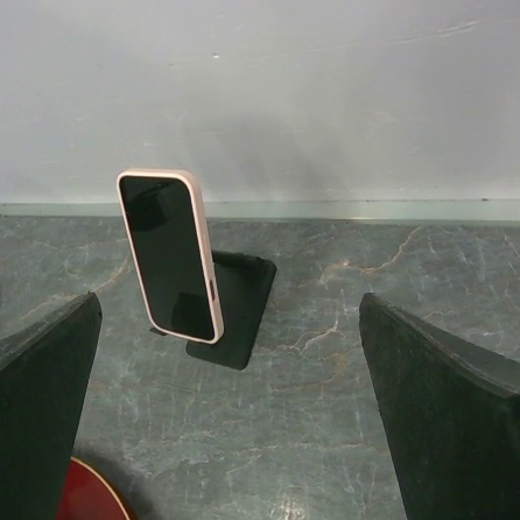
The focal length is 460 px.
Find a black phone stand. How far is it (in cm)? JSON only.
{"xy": [244, 275], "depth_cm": 47.9}
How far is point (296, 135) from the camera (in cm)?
41.6
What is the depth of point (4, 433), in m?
0.09
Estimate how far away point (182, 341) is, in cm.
48.6
